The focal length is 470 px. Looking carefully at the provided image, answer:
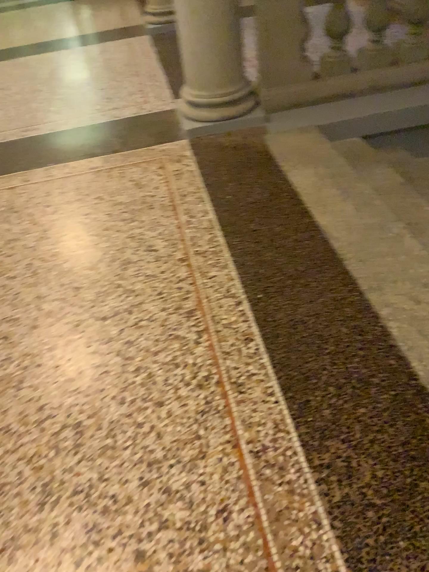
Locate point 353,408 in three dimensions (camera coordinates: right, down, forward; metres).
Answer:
(0.45, 0.41, 1.52)

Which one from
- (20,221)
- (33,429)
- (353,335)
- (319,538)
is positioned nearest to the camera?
(319,538)

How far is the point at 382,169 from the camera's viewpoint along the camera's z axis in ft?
9.40

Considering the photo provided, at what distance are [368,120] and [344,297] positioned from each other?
1.80 meters

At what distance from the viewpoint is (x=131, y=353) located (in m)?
1.81

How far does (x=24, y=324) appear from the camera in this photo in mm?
1993

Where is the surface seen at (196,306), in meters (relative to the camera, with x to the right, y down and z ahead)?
(-0.07, 0.11, 1.96)

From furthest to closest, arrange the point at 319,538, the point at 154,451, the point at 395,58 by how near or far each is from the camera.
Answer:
the point at 395,58
the point at 154,451
the point at 319,538

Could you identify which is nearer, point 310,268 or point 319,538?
point 319,538

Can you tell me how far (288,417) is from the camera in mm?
1525

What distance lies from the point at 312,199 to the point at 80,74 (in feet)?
10.5

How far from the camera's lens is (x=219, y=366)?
172 cm

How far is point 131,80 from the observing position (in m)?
4.27

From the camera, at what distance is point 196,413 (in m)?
1.58

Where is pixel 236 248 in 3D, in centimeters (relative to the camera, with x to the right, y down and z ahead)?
(11, -15, 222)

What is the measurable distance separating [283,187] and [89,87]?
8.42ft

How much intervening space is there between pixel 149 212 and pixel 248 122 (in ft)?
3.65

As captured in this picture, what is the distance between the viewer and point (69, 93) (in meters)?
4.17

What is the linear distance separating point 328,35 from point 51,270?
2448mm

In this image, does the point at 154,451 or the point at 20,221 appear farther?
the point at 20,221

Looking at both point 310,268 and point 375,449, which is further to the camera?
point 310,268

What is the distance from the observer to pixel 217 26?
2828mm

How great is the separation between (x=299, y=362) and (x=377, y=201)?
114 centimetres
